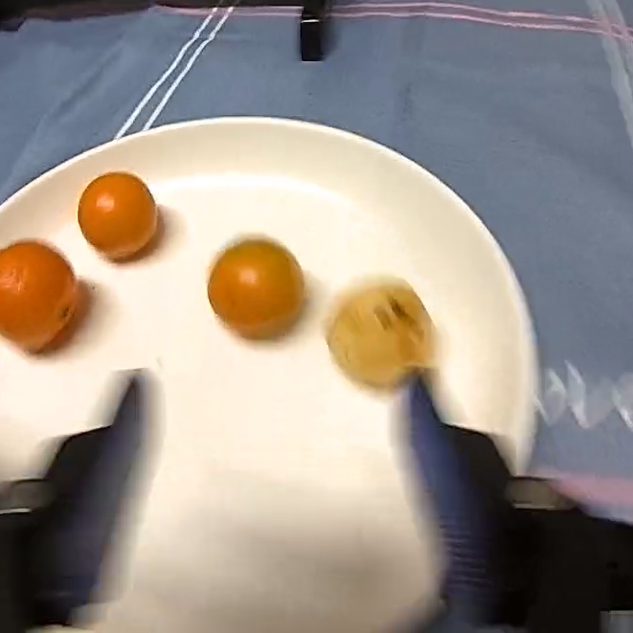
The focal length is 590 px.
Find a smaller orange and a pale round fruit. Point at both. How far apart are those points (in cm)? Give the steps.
Smaller orange: pixel (117, 214), depth ≈ 25.5 cm
Pale round fruit: pixel (380, 330), depth ≈ 19.4 cm
Offset across the image ≈ 11.4 cm
Depth offset = 25.5 - 19.4 = 6.1 cm
Distance = √(offset across the image² + depth offset²) = √(11.4² + 6.1²) = 12.9 cm
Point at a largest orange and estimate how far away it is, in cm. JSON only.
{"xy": [29, 295], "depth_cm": 22.3}
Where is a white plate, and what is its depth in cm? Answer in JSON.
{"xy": [192, 568], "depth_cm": 17.7}
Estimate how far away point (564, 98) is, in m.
0.313
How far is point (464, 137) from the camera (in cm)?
30.6
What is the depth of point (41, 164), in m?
0.343
